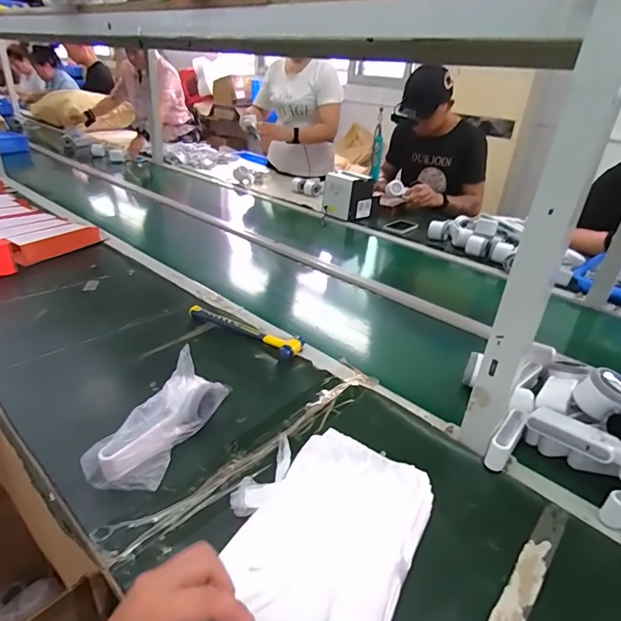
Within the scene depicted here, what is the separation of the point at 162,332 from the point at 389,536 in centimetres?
54.7

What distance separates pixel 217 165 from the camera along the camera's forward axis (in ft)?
6.971

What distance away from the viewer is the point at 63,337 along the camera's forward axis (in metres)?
0.759

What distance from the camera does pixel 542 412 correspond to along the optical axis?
584 millimetres

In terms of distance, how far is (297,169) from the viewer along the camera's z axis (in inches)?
80.04

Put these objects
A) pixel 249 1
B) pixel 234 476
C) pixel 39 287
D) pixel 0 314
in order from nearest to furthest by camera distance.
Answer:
pixel 234 476 < pixel 249 1 < pixel 0 314 < pixel 39 287

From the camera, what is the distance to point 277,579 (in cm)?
36.8

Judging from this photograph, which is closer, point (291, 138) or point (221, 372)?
point (221, 372)

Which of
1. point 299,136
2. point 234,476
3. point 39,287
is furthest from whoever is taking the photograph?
point 299,136

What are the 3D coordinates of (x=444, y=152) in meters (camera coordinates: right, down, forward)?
(0.551, -0.646, 1.752)

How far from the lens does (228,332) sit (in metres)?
0.796

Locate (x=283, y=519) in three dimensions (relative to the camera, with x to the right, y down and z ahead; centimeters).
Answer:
(-2.6, 20.7, 42.3)

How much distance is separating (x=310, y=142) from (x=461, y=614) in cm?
184.7

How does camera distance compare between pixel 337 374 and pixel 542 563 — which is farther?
pixel 337 374

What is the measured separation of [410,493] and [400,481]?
17mm

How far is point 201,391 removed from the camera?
1.877ft

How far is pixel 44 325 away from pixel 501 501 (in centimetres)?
79.4

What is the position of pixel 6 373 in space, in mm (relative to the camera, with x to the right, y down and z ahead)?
(-490, 102, 689)

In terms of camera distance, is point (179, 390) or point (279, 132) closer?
point (179, 390)

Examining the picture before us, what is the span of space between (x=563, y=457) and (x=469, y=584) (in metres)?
0.261

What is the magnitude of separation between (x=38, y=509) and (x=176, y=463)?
0.369 meters

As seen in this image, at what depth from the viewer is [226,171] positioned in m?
2.105

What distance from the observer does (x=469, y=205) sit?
176.1 cm
